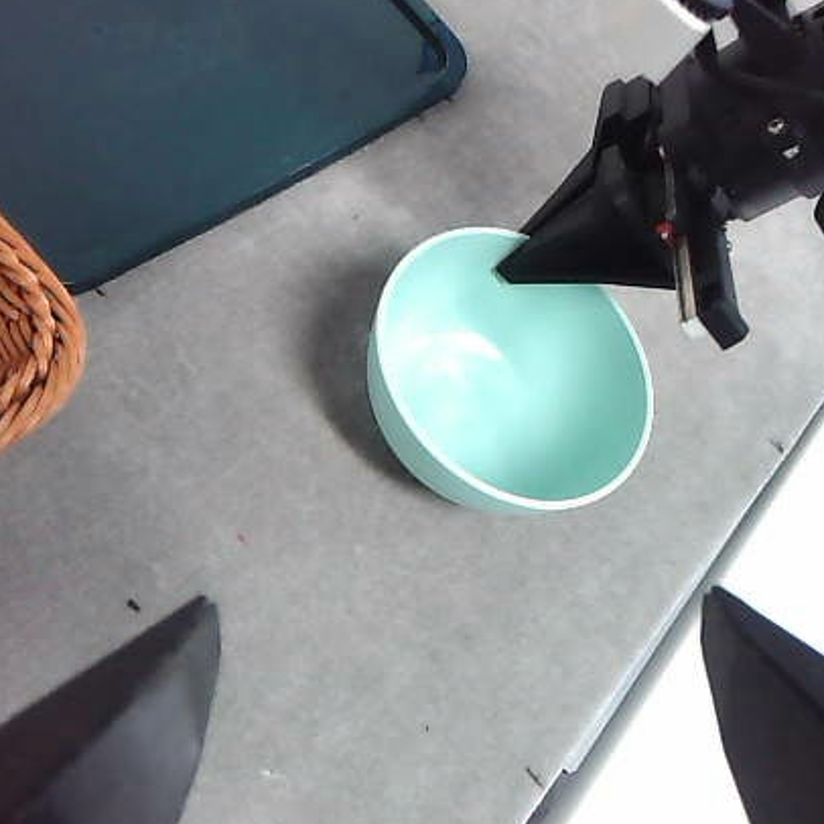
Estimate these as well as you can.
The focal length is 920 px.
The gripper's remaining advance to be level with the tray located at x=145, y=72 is 32.6 centimetres.
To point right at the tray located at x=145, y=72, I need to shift 14.1 centimetres to the left and 6.3 centimetres up.
